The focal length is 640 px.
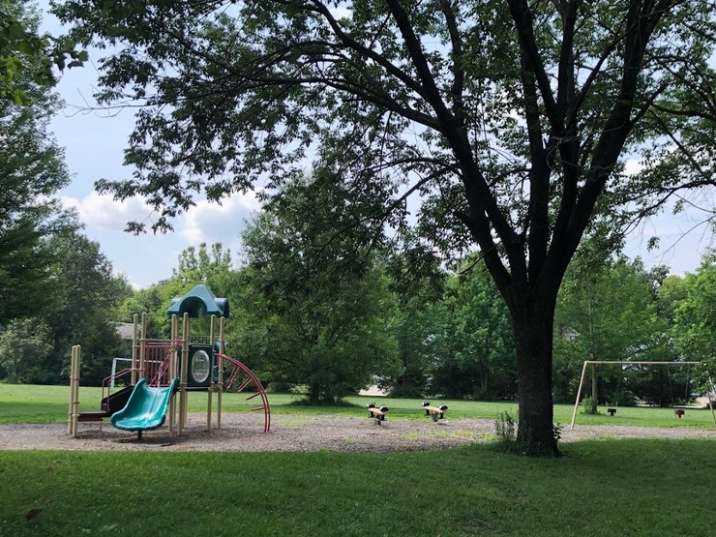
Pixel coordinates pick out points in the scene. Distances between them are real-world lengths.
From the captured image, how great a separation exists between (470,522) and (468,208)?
7.26m

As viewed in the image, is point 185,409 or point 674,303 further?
point 674,303

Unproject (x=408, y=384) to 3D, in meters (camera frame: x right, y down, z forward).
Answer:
(4.33, 9.85, 53.99)

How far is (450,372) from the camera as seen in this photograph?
53864mm

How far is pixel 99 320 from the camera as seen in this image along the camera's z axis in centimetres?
5506

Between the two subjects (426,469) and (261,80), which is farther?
(261,80)

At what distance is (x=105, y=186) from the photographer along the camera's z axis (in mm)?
10729

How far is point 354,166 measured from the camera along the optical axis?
41.7ft

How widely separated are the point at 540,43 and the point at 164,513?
999 cm

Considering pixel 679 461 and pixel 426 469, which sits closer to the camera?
pixel 426 469

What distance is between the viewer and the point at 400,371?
3061 cm

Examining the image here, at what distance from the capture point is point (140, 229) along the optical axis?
10795mm

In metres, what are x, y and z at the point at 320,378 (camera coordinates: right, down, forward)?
(-1.56, 4.69, 27.28)

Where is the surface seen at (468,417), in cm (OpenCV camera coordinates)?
(421, 566, 2397)

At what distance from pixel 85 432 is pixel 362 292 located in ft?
44.7

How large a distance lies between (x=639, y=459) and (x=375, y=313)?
56.4 feet

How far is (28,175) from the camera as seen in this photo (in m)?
23.2

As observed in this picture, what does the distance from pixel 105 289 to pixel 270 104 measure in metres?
67.1

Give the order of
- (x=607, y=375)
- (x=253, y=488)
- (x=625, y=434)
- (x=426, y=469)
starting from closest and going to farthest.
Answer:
(x=253, y=488), (x=426, y=469), (x=625, y=434), (x=607, y=375)

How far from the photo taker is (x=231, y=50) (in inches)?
439

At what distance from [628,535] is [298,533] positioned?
3.11 metres

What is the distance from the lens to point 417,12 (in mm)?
11694

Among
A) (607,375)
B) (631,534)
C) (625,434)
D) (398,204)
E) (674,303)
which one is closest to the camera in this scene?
(631,534)
